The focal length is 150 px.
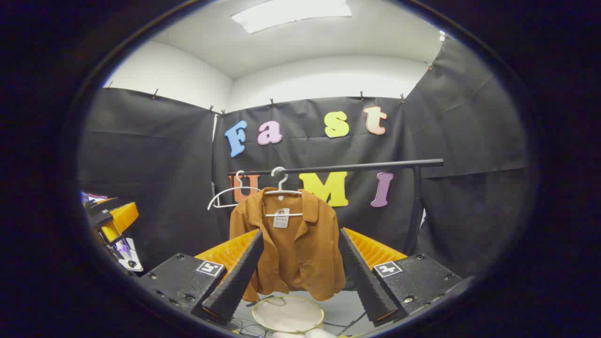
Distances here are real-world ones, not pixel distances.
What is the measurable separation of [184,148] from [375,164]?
1.382 metres

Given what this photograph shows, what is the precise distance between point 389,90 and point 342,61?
0.881 metres

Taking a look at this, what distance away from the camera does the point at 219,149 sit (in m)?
1.229

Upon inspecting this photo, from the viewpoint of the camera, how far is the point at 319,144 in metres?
1.135

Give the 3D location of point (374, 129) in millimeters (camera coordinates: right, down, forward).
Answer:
(594, -399, 1080)

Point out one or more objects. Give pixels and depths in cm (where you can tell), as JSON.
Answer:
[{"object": "laundry hamper", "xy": [287, 314]}, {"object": "rail", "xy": [347, 166], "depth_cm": 39.1}, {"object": "brown shirt", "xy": [291, 244], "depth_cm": 54.1}]

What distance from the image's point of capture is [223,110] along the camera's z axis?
4.413 ft

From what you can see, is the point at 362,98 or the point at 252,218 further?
the point at 362,98

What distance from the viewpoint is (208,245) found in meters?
1.013

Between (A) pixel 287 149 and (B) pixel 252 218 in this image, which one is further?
(A) pixel 287 149

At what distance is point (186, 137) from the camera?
1.006 meters

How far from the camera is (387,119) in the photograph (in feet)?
3.537

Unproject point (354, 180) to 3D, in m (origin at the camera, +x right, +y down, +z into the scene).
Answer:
(0.380, 0.064, 1.037)

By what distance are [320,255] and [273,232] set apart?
0.695 ft

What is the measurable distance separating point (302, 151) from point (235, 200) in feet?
2.201

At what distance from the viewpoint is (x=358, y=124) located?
1.114 m

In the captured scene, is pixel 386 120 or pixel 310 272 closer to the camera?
pixel 310 272

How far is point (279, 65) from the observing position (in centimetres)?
175.5
